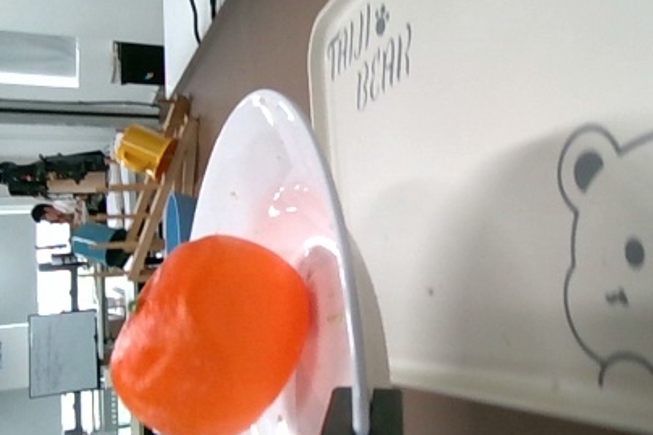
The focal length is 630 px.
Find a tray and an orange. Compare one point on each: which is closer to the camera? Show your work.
Tray: pixel (597, 120), depth ≈ 24.0 cm
Orange: pixel (209, 346), depth ≈ 21.3 cm
Comparison: 21.3 < 24.0
Closer: orange
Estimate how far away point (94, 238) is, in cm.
106.9
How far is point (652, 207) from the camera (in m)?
0.218
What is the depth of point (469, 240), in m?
0.316
